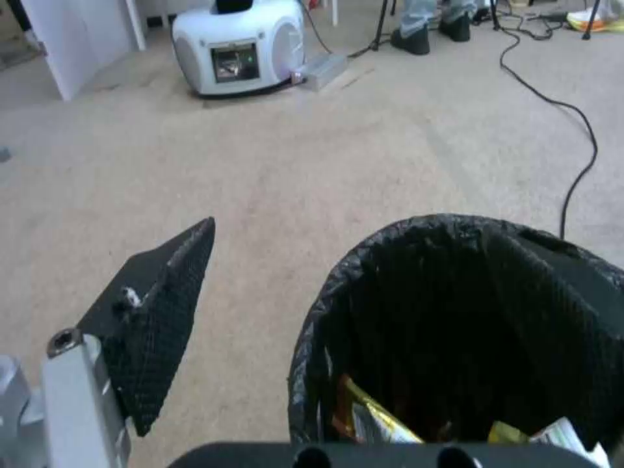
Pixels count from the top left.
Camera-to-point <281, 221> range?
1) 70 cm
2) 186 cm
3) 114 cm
1
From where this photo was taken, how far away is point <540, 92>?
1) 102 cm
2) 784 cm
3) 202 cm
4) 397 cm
1
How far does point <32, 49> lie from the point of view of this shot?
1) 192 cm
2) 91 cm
1
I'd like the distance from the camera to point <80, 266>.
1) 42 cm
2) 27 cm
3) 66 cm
3
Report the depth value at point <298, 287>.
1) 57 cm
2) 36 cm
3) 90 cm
1
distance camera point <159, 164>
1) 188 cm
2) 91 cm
2
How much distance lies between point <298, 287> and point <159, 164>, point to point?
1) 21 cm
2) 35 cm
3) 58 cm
3
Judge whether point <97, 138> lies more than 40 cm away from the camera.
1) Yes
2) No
1
